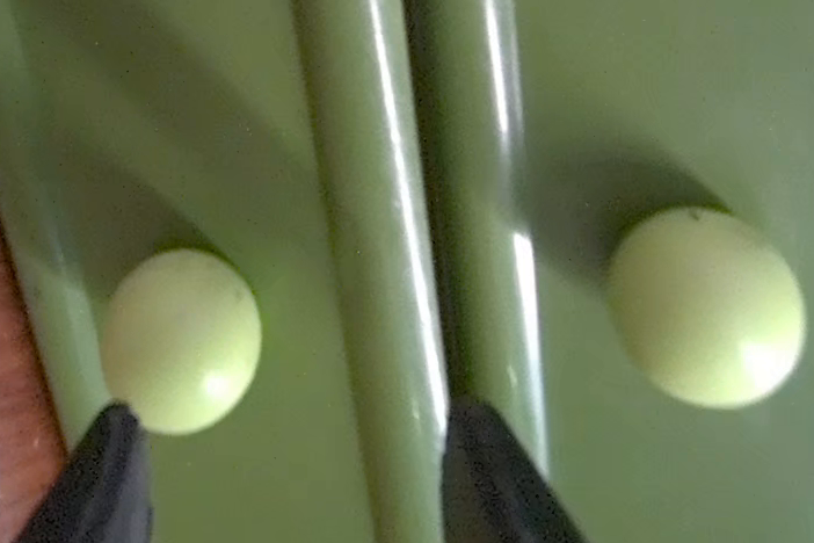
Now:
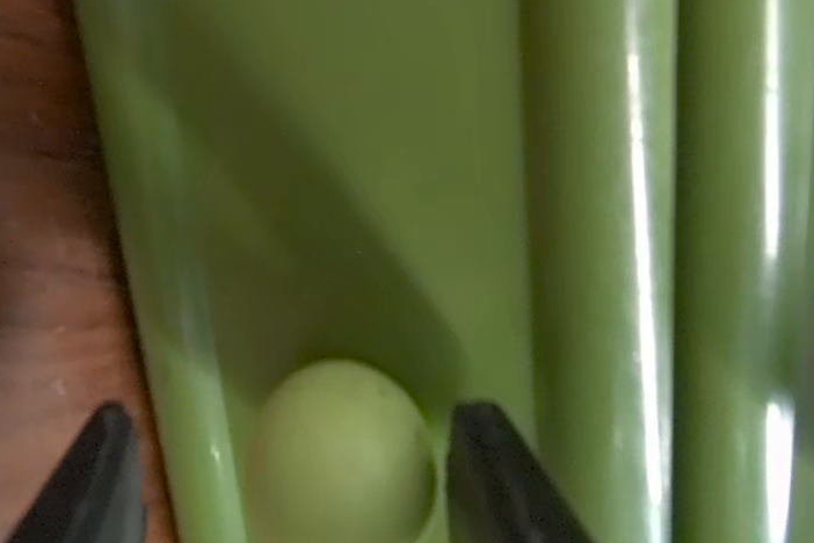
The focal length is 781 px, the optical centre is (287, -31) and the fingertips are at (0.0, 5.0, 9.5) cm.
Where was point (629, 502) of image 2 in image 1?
[405, 324]
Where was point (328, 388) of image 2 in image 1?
[164, 272]
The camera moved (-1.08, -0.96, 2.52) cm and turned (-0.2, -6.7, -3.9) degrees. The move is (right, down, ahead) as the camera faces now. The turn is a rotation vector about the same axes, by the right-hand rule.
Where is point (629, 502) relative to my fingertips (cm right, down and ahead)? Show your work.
Match in image 1: (405, 324)
Lens distortion: small
Corrected for the turn = (405, 324) rotated by (0.2, 6.7, 3.9) degrees = (475, 339)
Disparity in y = 339 - 502 = -163 px
Pixels from centre = 339 - (-31) = 370 px
Depth = (focal length * move down - pixels from centre * move ahead) / disparity = (781 * (-0.96) - 370 * 2.52) / (-163) = (-749.76 - 932.4) / (-163) = -1682.16 / (-163) = 10.3 cm
Right of the camera ≈ 4.5 cm
Down from the camera ≈ 6.6 cm
Offset = (right, down, depth) - fingertips = (4.5, 6.6, 10.3) - (0.0, 5.0, 9.5) = (4.5, 1.6, 0.8) cm
Between the fingers? maybe
